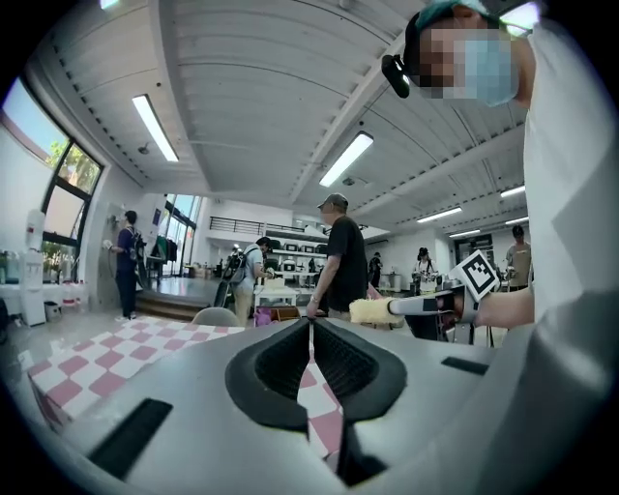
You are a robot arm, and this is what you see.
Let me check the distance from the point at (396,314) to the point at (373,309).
About 0.04 m.

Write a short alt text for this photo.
Wide-angle gripper view of a busy indoor workspace with people standing around.

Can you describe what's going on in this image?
Several people stand around a bright, white-walled room, with a gripper's black jaws and a pink and white checkered tablecloth in the foreground.

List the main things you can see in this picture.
People, checkered tablecloth, black gripper jaws, ceiling lights, windows, shelves

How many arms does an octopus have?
An octopus has eight arms.

